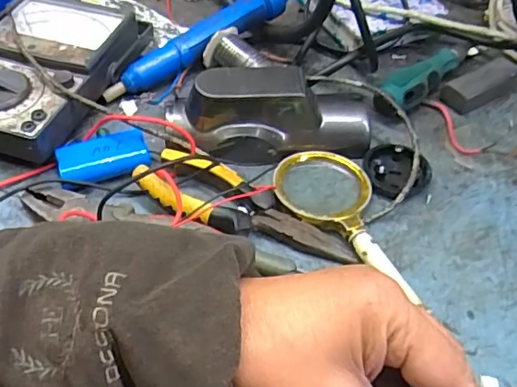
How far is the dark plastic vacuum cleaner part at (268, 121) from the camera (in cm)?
41.1
